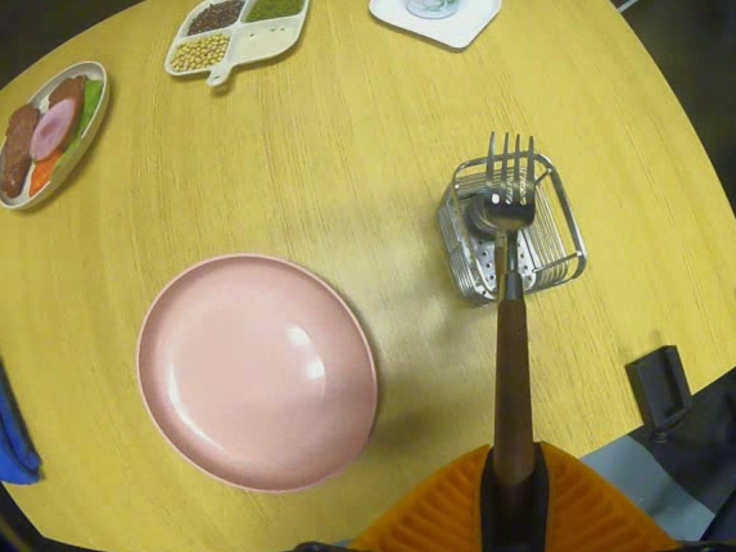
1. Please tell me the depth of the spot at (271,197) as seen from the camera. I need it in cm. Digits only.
36.0
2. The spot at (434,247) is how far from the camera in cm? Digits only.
35.0
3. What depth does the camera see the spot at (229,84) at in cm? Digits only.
38.1
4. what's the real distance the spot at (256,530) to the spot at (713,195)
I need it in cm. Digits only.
64.8
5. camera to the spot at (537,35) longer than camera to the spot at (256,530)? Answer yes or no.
yes
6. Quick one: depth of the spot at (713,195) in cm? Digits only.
34.8
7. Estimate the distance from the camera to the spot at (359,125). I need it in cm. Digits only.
37.3
